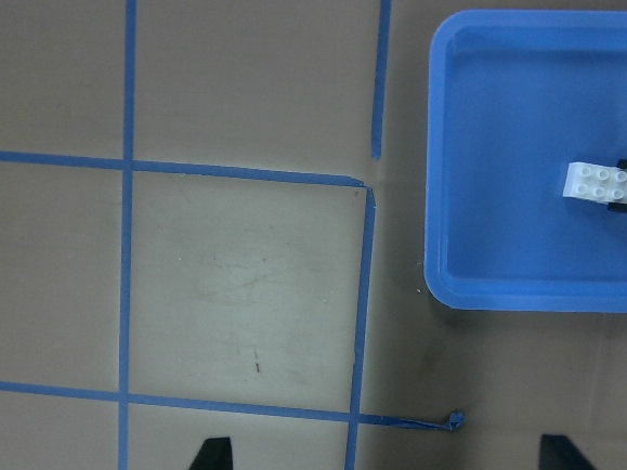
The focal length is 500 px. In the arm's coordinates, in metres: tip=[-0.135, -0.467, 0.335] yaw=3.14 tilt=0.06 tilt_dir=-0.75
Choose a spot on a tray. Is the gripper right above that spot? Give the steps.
Tray: at (487, 249)
Going straight down, the gripper lands at: (380, 294)
Error right in the image ≈ 0.105 m
Error up in the image ≈ 0.043 m
Image right, in the arm's axes = (cos(yaw), sin(yaw)) = (cos(3.14), sin(3.14)) = (-1.000, 0.002)
Image up, in the arm's axes = (-sin(yaw), cos(yaw)) = (-0.002, -1.000)
Move = error right × image right + error up × image up = 0.105 × (-1.000, 0.002) + 0.043 × (-0.002, -1.000) = (-0.105, -0.043) m
Goal = tip + move = (-0.135, -0.467) + (-0.105, -0.043) = (-0.240, -0.510) m
Length of the move = √((-0.105)² + (-0.043)²) = 0.113 m
Lined up (within 0.02 m)? 0.113 ≥ 0.02, so no
